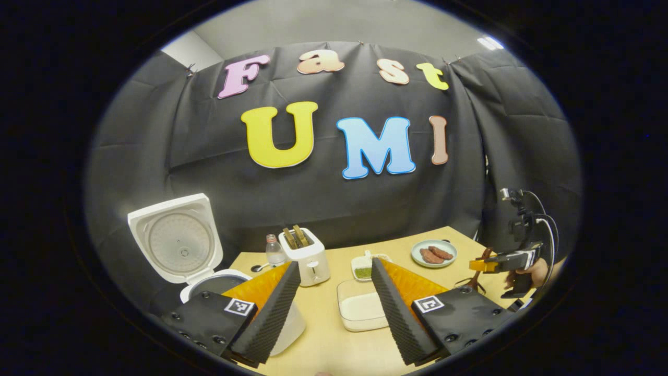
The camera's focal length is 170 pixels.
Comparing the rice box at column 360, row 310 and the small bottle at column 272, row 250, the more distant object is the small bottle.
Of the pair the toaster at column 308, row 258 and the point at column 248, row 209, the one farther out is the point at column 248, row 209.
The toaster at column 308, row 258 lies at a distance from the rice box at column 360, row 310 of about 25.9 centimetres.
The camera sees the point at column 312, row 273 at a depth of 51.9 centimetres.
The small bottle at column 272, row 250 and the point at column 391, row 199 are 61.0 centimetres apart.
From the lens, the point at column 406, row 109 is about 71.5 centimetres away.
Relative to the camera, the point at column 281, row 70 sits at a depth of 61.0 centimetres.
